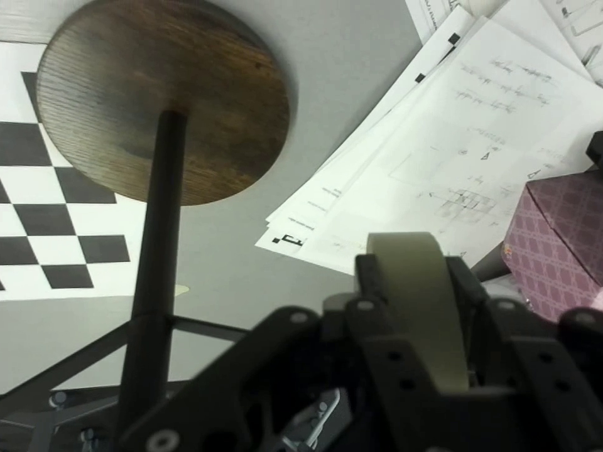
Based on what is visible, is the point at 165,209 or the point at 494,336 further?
the point at 165,209

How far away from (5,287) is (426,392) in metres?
0.49

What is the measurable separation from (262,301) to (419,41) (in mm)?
332

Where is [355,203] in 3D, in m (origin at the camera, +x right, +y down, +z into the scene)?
(0.051, -0.022, 0.432)

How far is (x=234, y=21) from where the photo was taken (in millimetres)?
291

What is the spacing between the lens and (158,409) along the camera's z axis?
0.299 ft

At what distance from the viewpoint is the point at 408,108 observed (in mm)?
356

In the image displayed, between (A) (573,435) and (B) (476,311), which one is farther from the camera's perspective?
(B) (476,311)

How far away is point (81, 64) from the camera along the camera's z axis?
29.6 centimetres

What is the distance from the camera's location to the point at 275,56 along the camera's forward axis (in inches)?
12.58

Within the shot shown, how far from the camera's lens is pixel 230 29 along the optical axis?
287 mm

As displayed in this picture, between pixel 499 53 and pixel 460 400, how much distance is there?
0.30m

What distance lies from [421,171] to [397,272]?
26.1cm

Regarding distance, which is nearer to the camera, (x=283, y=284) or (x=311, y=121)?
(x=311, y=121)

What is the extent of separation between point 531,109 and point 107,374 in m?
0.59

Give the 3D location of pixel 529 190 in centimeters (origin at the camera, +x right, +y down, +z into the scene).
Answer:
(22.0, -3.4, 43.4)

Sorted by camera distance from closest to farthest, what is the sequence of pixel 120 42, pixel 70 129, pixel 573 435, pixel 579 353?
pixel 573 435 → pixel 579 353 → pixel 120 42 → pixel 70 129

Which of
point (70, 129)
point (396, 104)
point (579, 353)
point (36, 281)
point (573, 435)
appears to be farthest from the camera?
point (36, 281)

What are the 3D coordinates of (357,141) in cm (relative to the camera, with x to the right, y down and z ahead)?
(4.6, -6.9, 37.6)

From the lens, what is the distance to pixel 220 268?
1.590ft

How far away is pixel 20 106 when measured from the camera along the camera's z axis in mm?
327

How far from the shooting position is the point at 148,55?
29.4 centimetres

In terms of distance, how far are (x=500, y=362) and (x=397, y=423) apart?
0.154ft
